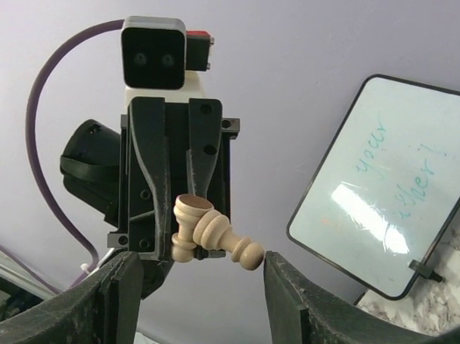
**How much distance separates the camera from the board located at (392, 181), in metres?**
0.55 m

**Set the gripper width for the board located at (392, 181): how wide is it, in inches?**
8 in

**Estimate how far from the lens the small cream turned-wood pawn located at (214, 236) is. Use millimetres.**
148 mm

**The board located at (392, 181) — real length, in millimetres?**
296 mm

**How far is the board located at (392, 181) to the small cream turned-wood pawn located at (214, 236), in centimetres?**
48 cm

